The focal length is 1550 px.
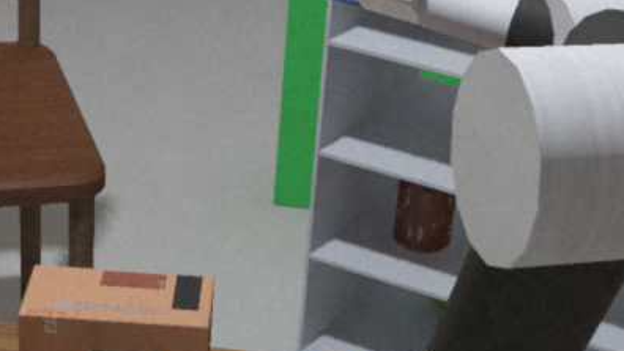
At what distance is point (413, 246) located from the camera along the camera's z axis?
6.373 ft

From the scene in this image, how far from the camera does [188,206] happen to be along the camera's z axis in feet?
8.68

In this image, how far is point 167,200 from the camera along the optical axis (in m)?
2.66

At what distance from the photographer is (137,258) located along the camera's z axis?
8.100 feet

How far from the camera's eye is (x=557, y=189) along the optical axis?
0.58 m

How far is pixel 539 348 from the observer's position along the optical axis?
0.68 meters
